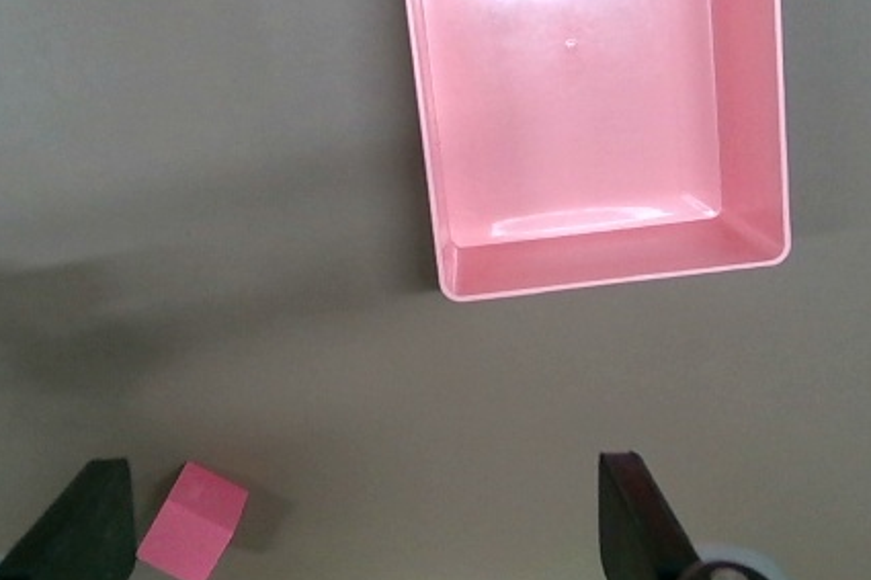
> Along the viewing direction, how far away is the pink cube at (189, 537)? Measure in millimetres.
Looking through the camera, the pink cube at (189, 537) is about 629 millimetres away.
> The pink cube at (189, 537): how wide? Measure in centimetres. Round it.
For the pink cube at (189, 537), the width is 6 centimetres.
